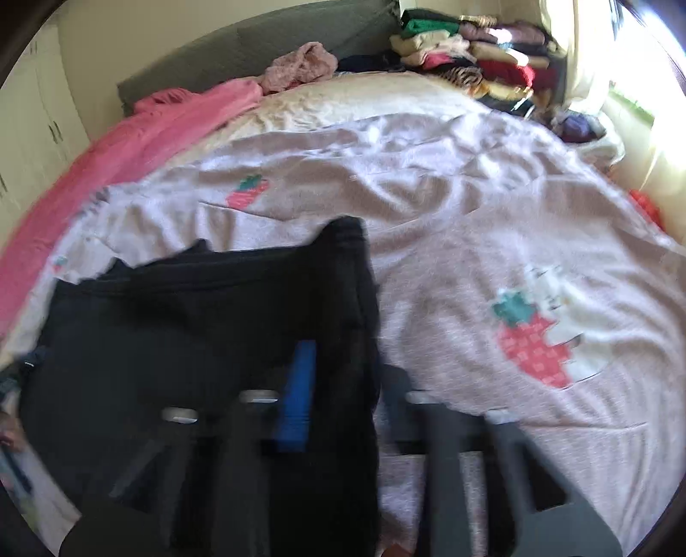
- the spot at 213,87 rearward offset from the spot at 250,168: 97.9 cm
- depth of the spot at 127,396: 11.7 cm
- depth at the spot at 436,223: 18.6 cm
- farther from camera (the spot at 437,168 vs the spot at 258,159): the spot at 258,159
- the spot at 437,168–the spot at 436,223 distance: 9.8 cm
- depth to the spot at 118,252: 25.6 cm
